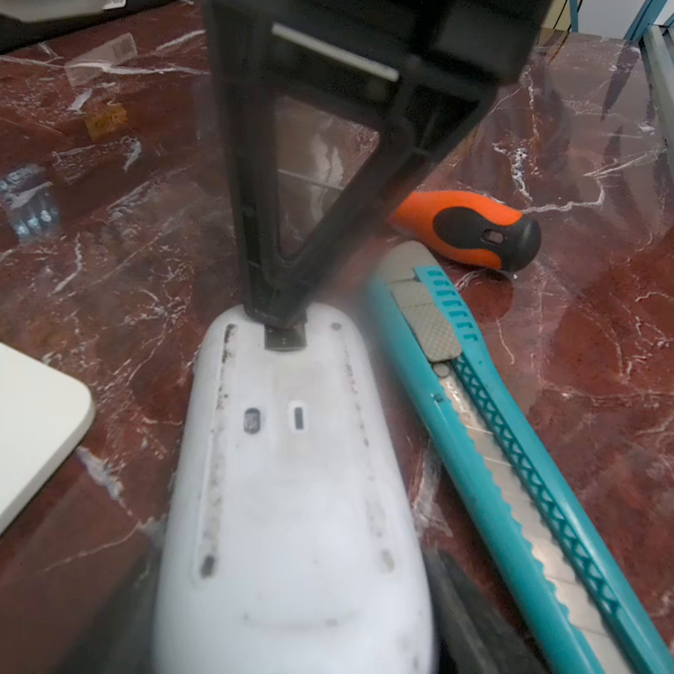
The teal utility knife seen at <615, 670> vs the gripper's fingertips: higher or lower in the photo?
Lower
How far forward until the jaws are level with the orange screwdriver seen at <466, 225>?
0.111 m
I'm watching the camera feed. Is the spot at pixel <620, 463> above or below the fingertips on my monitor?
Above
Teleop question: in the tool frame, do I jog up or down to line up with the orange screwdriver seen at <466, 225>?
Up
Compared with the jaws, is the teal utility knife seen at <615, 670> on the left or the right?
Right
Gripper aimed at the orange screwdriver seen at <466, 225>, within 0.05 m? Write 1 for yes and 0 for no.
0
